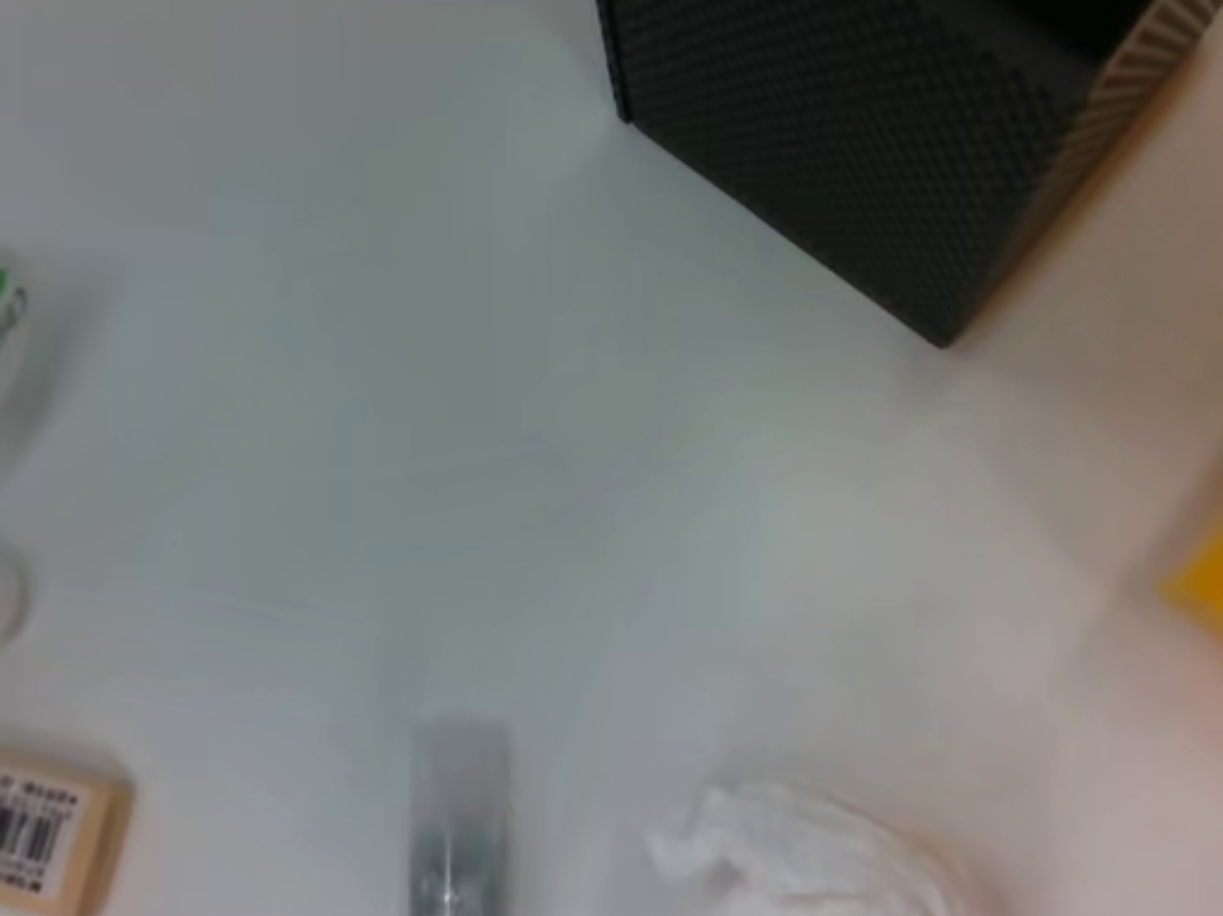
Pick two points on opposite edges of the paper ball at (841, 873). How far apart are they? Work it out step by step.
Actual size ~ 4.3 cm
Edge pixels: (658, 873), (951, 873)
Size in the image = 951 - 658 = 293 px
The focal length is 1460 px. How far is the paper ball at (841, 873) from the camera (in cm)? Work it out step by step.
Distance = focal length * actual size / size in the image = 1460 * 4.3 / 293 = 21.4 cm
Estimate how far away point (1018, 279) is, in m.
0.243
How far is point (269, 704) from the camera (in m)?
0.242
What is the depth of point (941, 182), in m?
0.189
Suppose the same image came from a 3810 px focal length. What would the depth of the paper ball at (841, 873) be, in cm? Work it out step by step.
Distance = focal length * actual size / size in the image = 3810 * 4.3 / 293 = 55.9 cm
